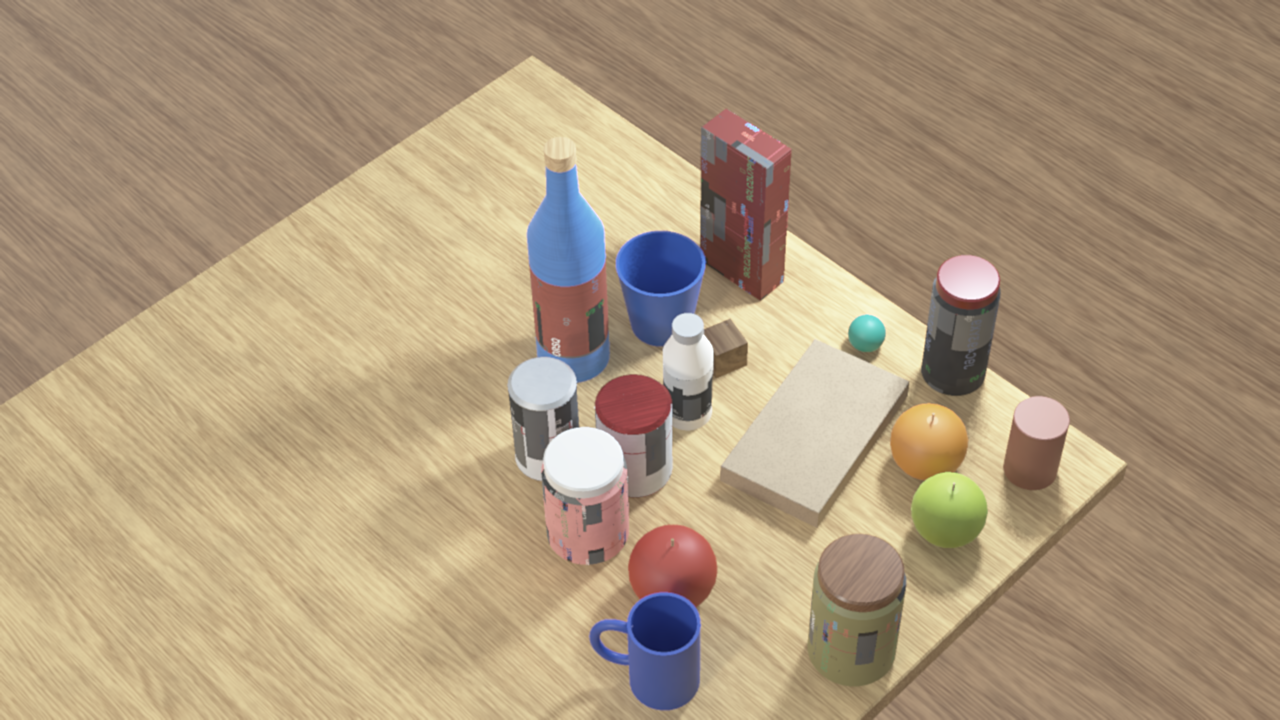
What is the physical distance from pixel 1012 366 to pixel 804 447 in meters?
1.27

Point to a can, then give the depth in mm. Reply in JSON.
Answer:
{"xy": [638, 429], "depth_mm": 1876}

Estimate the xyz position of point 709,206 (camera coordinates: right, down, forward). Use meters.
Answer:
(0.073, -0.161, 2.082)

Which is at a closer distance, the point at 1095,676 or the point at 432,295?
the point at 432,295

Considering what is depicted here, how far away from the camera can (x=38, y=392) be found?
205.8 centimetres

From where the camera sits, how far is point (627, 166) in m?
2.25

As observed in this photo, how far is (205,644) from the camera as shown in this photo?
186.0cm

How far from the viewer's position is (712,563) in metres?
1.84

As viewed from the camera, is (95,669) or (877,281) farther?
(877,281)

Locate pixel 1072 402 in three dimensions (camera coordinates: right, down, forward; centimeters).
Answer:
(67.7, 6.7, 310.3)

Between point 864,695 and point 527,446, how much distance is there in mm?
404

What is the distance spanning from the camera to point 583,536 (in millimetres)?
1866

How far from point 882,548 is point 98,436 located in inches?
32.18

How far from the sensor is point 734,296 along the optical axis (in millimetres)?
2126

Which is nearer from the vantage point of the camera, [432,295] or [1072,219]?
[432,295]

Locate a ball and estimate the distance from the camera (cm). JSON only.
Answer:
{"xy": [867, 333], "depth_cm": 204.4}

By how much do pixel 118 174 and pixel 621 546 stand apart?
1.86 metres

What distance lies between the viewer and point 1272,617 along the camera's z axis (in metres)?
2.85

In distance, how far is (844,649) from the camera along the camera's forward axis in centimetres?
176.6
